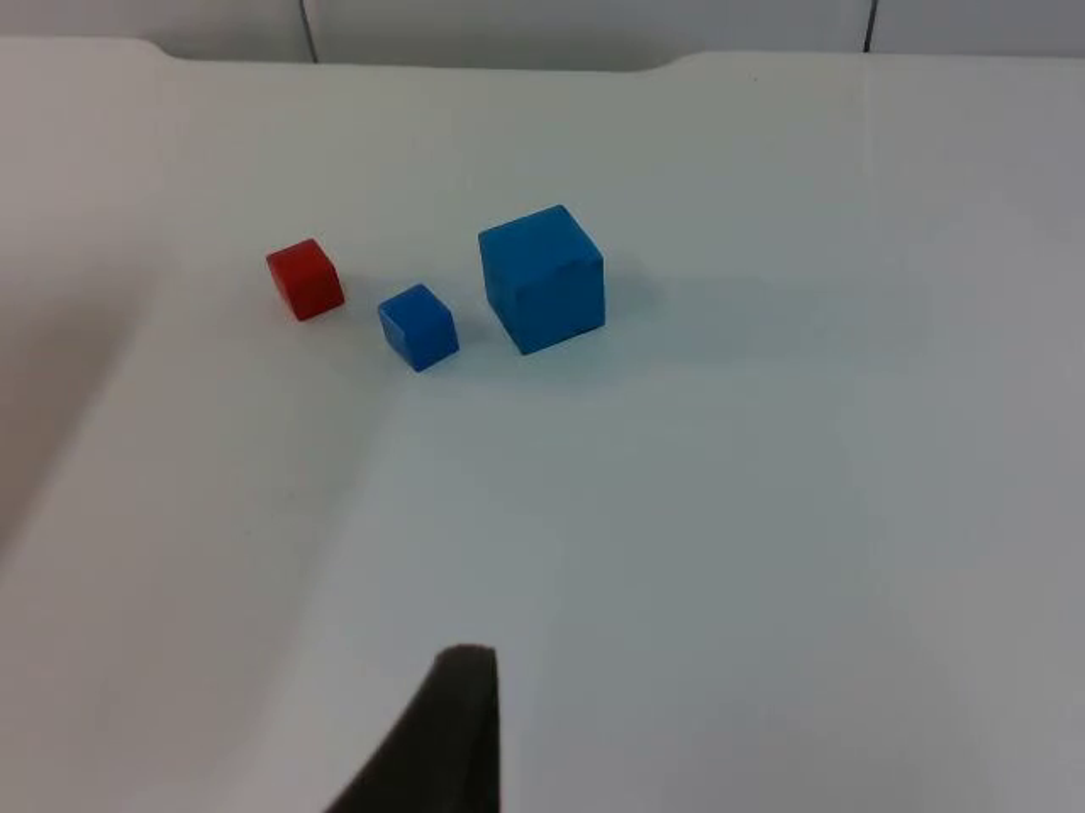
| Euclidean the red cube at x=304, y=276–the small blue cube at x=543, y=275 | 5.4 inches |
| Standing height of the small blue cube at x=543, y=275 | 2.0 inches |
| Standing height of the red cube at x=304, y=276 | 1.1 inches |
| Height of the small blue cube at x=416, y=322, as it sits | 1.1 inches |
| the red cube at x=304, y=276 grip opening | 1.2 inches |
